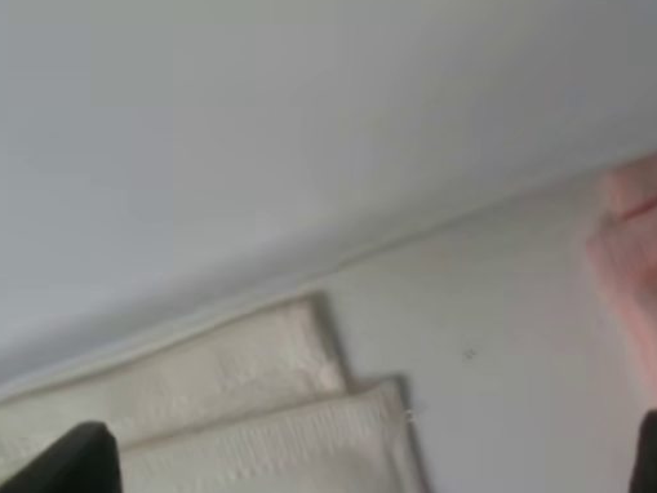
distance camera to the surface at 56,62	17.0 cm.
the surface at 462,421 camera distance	18.9 cm.
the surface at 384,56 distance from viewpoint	16.8 cm.
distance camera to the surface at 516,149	17.2 cm.
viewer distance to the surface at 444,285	18.1 cm.
